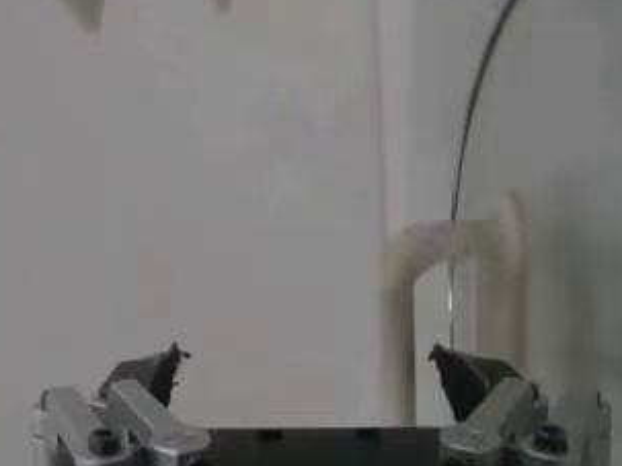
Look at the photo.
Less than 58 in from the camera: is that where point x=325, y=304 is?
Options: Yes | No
Yes

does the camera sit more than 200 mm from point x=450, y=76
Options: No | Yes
Yes

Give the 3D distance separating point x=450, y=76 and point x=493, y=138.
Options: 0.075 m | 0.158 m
0.075 m

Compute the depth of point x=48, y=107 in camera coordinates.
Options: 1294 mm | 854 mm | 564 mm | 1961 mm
564 mm

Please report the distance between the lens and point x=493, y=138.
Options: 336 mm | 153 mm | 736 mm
336 mm

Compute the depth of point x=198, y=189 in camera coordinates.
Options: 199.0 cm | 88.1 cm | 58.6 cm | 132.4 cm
58.6 cm

